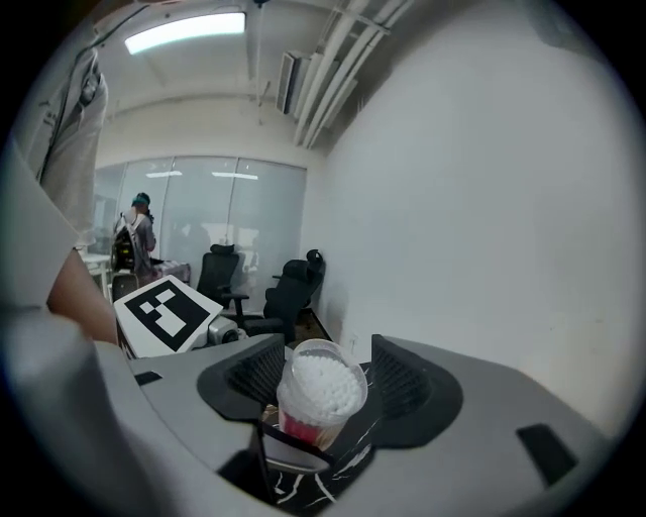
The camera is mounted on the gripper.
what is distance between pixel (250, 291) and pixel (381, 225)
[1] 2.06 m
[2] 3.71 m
[1] 2.06 m
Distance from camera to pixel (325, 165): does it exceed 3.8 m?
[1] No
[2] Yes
[1] No
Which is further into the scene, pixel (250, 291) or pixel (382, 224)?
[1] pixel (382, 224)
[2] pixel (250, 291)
[2] pixel (250, 291)
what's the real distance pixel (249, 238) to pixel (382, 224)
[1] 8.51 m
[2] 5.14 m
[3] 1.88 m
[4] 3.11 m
[3] 1.88 m
